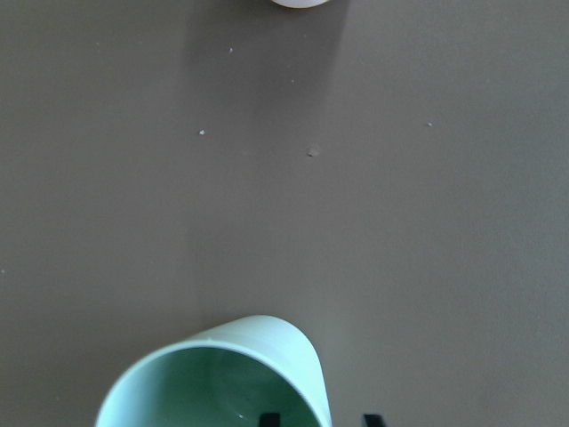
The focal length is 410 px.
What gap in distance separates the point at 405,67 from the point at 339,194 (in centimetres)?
6.9

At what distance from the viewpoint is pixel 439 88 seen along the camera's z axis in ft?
0.642

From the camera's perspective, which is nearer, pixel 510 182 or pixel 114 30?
pixel 510 182

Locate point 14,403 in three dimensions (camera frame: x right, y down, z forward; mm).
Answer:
(-149, 105, 225)

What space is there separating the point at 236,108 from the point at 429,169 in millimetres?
101

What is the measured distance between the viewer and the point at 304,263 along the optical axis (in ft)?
0.666

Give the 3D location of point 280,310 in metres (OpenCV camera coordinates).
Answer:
(-0.003, 0.049, 0.204)

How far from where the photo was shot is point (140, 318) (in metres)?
0.215

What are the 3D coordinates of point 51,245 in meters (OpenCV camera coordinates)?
(-0.128, 0.018, 0.224)

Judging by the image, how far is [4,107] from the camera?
23.0 cm

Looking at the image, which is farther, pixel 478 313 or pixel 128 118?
pixel 128 118

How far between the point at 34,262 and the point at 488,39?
0.852 ft

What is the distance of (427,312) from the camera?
19.4 cm

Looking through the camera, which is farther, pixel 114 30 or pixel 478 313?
pixel 114 30

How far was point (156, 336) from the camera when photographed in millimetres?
214

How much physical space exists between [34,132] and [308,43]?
6.21 inches

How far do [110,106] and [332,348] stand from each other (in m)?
0.171

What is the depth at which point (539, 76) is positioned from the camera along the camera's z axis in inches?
7.45

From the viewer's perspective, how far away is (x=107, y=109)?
221mm

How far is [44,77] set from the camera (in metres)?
0.227

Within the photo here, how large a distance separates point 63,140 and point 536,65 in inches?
9.52
